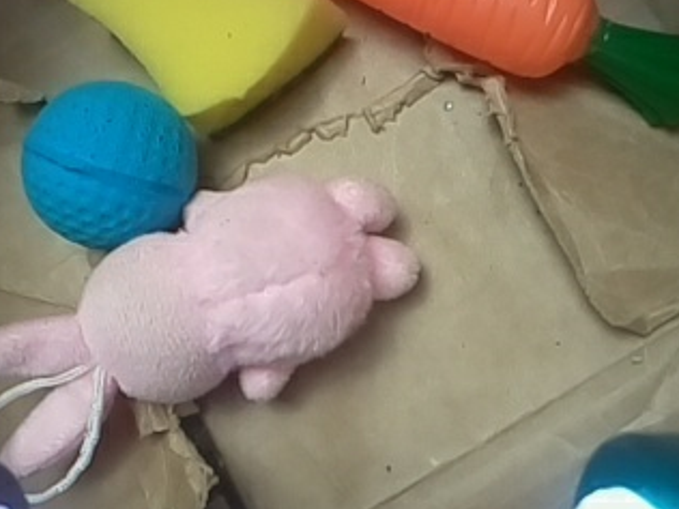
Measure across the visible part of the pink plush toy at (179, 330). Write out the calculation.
True size ~ 10.4 cm
Edges: (14, 433), (390, 200)
Size in pixels = sqrt((390 - 14)**2 + (433 - 200)**2) = 442 px
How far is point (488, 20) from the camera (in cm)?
16.5
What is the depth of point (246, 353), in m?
0.155
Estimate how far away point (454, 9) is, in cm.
16.6
